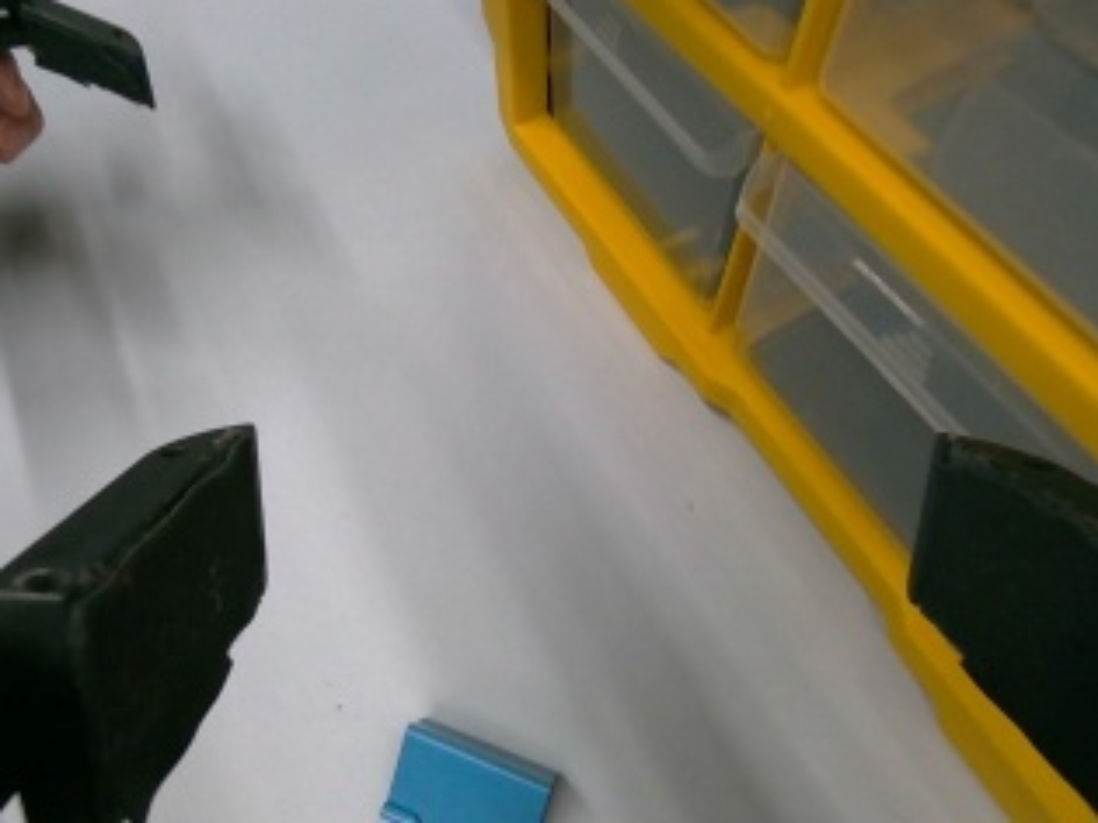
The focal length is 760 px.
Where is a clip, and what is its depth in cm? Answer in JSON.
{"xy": [472, 779], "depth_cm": 19.8}
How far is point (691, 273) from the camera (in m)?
0.252
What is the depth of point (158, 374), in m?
0.287
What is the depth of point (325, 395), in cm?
27.9
